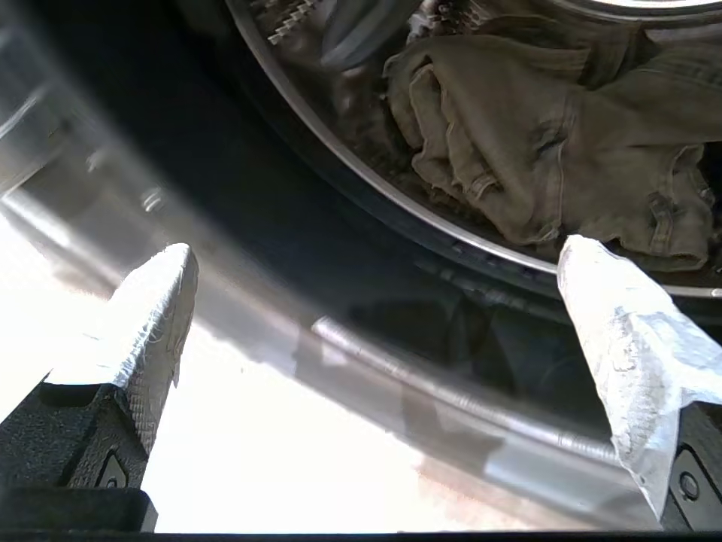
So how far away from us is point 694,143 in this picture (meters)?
~0.387 m
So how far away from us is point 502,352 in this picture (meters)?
~0.283 m
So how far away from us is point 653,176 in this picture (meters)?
~0.378 m
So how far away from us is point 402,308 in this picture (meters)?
~0.281 m
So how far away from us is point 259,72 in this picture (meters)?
~0.244 m
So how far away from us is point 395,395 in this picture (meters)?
~0.312 m
